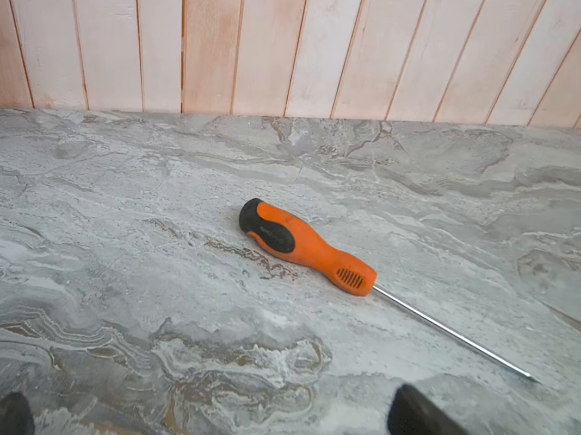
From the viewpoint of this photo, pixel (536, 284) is 32 centimetres away.
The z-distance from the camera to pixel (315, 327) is 25 centimetres.
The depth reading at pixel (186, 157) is 35 centimetres.
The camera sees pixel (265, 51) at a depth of 44 centimetres.
